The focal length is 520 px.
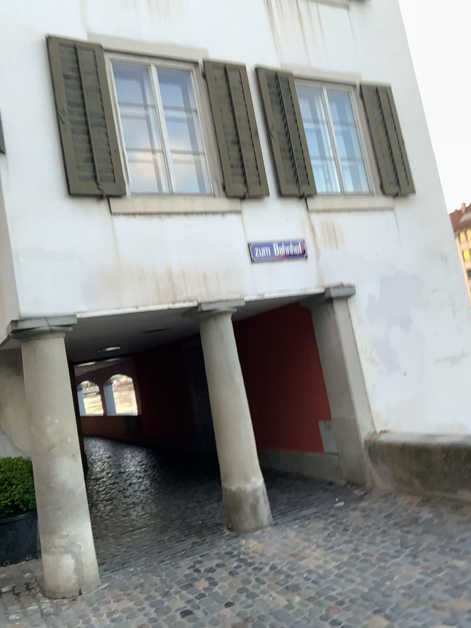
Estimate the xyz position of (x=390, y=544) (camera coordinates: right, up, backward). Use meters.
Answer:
(1.19, -1.81, -4.00)

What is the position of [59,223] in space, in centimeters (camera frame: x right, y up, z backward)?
(-154, 74, -460)

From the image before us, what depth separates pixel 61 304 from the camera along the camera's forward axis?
447 centimetres

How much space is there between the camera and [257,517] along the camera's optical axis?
187 inches

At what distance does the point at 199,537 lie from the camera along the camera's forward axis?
4797 millimetres

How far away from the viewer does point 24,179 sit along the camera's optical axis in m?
4.49

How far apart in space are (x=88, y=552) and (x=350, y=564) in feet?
6.74

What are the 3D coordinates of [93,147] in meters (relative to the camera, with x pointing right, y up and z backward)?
(-1.28, 1.45, -4.76)

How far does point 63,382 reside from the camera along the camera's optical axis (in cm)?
436

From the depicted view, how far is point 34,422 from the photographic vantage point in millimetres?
4277

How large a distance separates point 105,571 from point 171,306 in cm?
232

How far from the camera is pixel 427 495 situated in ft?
16.3

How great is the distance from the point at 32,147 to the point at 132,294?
5.02ft

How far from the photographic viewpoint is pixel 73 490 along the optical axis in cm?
427

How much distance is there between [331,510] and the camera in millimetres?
4949
